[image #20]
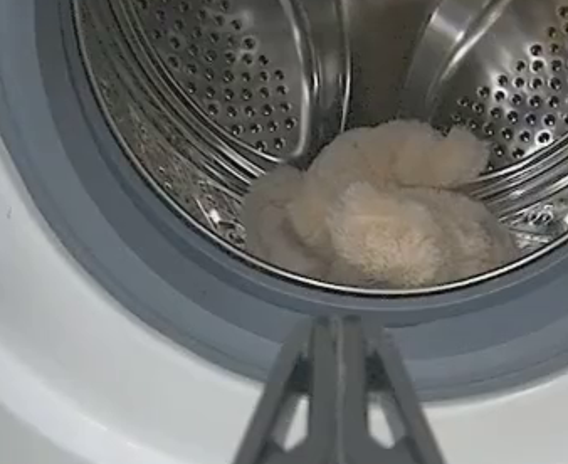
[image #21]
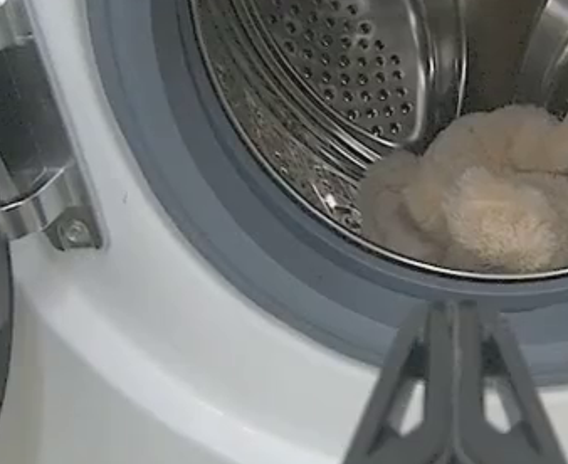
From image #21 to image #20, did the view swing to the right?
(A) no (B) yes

(B) yes

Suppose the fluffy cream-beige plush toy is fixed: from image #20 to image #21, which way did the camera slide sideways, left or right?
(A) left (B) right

(A) left

